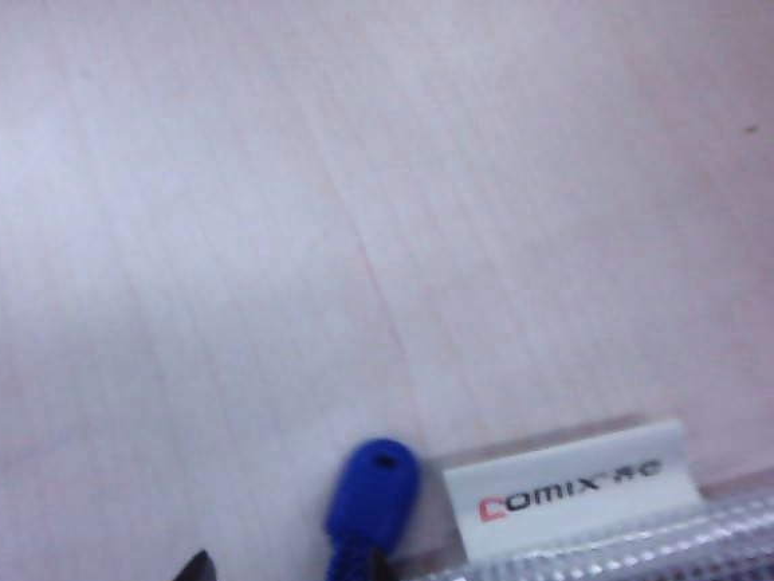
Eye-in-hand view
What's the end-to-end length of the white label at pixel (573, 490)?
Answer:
4.3cm.
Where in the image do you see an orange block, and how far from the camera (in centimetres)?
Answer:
I can't answer that: there isn't an orange block in the photo.
